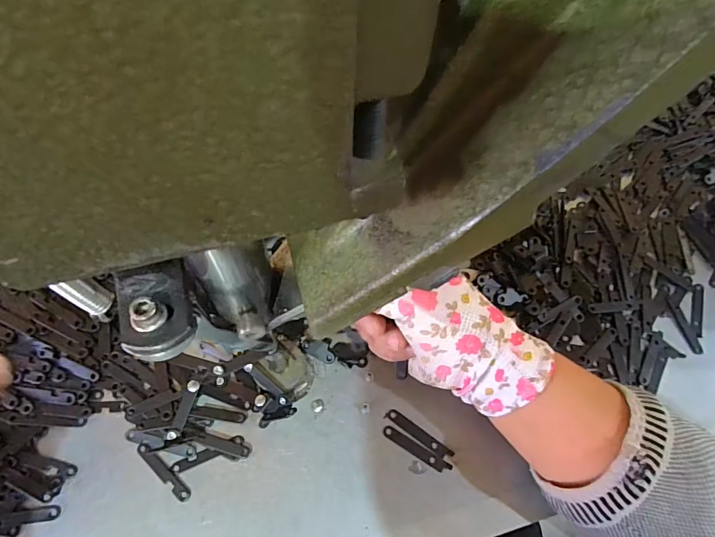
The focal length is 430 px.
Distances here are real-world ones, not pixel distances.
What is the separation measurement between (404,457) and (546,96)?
26.1cm

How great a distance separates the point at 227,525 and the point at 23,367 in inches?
7.61

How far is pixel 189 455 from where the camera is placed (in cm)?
29.2

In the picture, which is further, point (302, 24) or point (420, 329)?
point (420, 329)

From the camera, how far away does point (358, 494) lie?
11.23 inches

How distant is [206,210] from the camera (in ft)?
0.301

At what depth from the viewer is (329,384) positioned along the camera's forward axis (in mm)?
322

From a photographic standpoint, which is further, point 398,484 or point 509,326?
point 398,484

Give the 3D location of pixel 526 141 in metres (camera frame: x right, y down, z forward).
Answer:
(0.042, -0.031, 0.110)

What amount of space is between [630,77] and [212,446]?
1.008 feet

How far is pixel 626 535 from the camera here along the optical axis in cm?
22.8

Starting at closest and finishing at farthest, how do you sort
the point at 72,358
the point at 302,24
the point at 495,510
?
the point at 302,24 < the point at 495,510 < the point at 72,358

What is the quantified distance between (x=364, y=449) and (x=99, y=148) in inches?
10.93

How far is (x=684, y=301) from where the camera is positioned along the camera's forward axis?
0.371m

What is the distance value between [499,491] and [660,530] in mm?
93

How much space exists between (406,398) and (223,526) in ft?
0.509

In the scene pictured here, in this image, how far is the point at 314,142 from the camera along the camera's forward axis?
0.085 meters

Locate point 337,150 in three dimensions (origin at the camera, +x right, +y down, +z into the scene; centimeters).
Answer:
(-0.4, -2.3, 8.8)

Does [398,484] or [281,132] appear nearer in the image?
[281,132]

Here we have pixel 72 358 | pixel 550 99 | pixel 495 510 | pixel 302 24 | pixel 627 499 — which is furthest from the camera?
pixel 72 358

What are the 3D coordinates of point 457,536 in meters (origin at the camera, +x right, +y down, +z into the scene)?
(0.068, 0.181, 0.273)

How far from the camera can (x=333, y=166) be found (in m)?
0.092

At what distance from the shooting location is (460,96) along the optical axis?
11.8 centimetres
